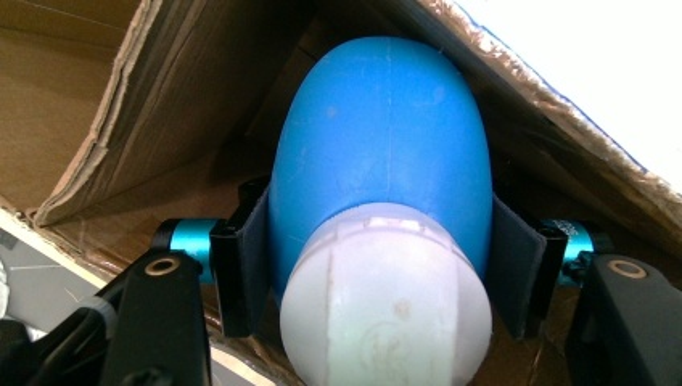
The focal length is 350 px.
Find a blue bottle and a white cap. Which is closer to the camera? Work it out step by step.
Blue bottle: pixel (382, 188), depth ≈ 7.8 cm
White cap: pixel (385, 324), depth ≈ 5.5 cm
Depths: 5.5 < 7.8
Answer: white cap
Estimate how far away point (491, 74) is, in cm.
7.4
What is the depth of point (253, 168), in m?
0.200
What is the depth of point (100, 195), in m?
0.099
